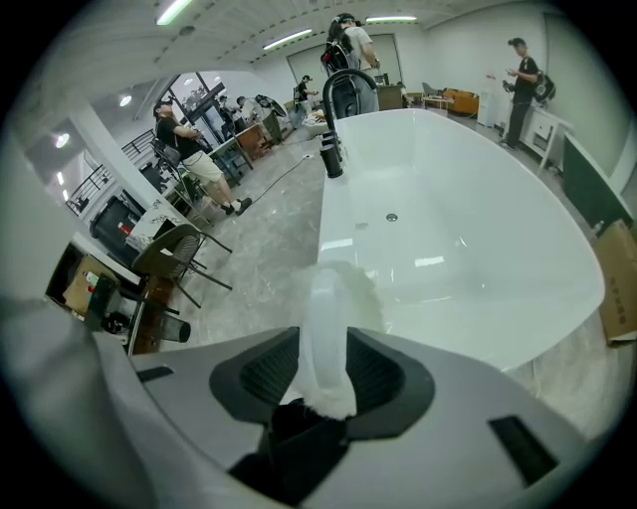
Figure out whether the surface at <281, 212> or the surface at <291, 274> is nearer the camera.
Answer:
The surface at <291, 274>.
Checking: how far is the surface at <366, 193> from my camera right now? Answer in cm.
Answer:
Around 100 cm.
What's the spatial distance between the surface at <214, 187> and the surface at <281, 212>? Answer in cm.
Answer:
Around 96 cm.
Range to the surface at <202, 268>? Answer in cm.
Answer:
Around 136 cm.
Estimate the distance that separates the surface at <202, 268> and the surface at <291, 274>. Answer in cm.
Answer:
Around 114 cm.
